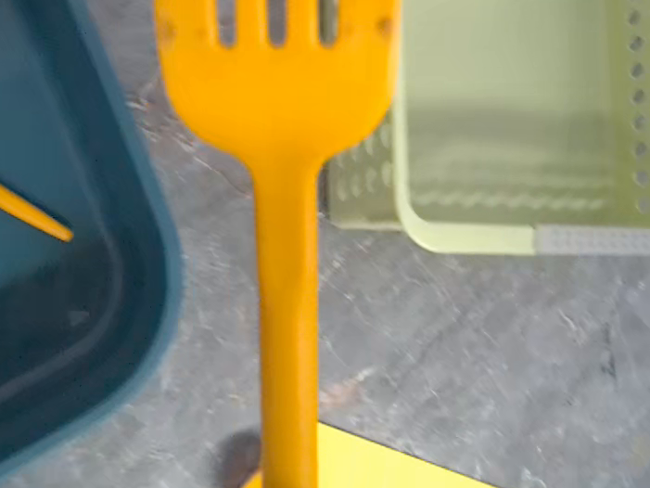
Of pixel (112, 387) and pixel (584, 317), which sits deeper in the scene?
pixel (584, 317)
What distance is pixel (231, 57) from the camera at (cm)? No need to be exact. Leave out the unit.
8
please estimate depth for pixel (400, 344)
Use cm. No need to be exact. Leave out the unit.
33
How far back from the lens is pixel (386, 23) (cm)? No need to be exact. Leave out the unit.
8
Is pixel (607, 57) less than 100 cm out from the lens? Answer yes or no.
Yes
I'd like the distance from the camera to pixel (81, 379). Use cm. No need to be exact. Leave out the unit.
24
Calculate the distance from pixel (81, 379) to pixel (607, 57). Use cm. No need to be exact. Leave out the unit.
35
